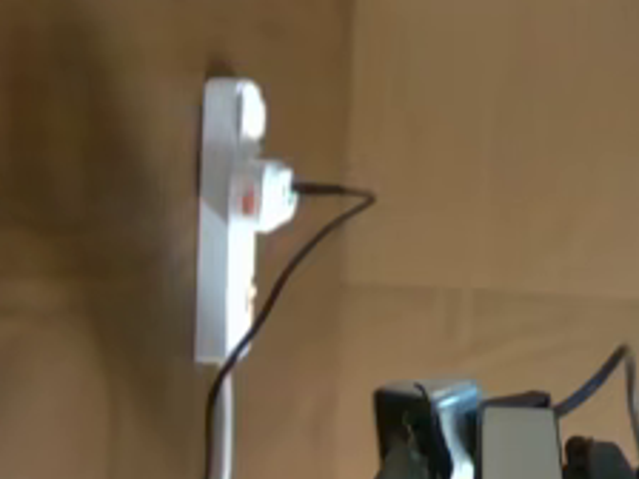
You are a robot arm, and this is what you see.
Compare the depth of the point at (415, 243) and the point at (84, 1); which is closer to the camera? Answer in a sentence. Comparing the point at (415, 243) with the point at (84, 1), the nearer to the camera is the point at (84, 1).
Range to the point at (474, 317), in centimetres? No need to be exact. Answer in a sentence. The image puts the point at (474, 317) at a depth of 109 cm.
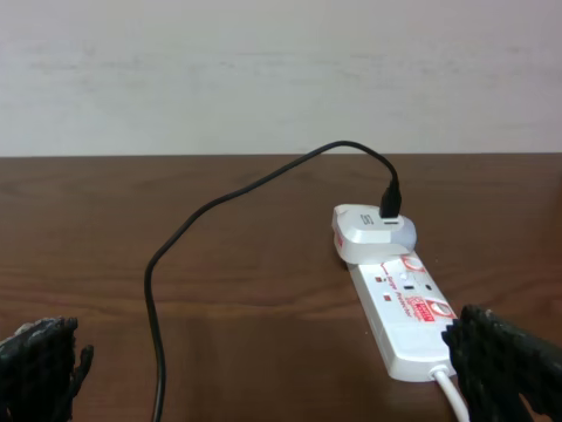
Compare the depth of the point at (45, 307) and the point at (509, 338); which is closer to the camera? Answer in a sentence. Comparing the point at (45, 307) with the point at (509, 338), the nearer to the camera is the point at (509, 338).
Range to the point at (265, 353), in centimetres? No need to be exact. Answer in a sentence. The image puts the point at (265, 353) at a depth of 29 cm.
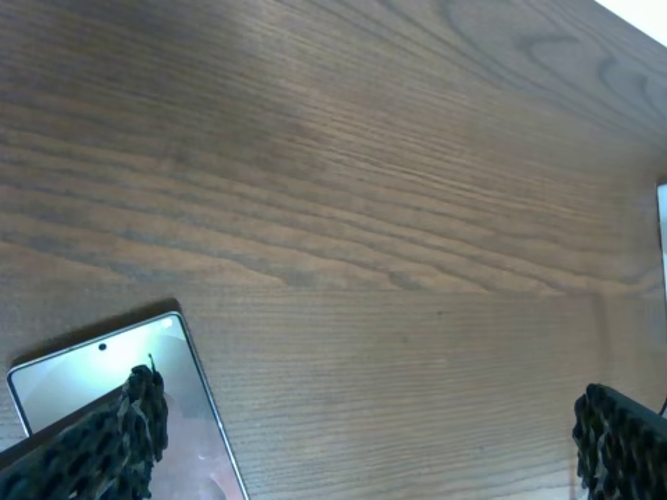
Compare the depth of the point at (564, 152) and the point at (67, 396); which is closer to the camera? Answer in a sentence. Comparing the point at (564, 152) with the point at (67, 396), the nearer to the camera is the point at (67, 396).
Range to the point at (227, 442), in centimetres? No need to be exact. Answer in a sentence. The image puts the point at (227, 442) at a depth of 25 cm.
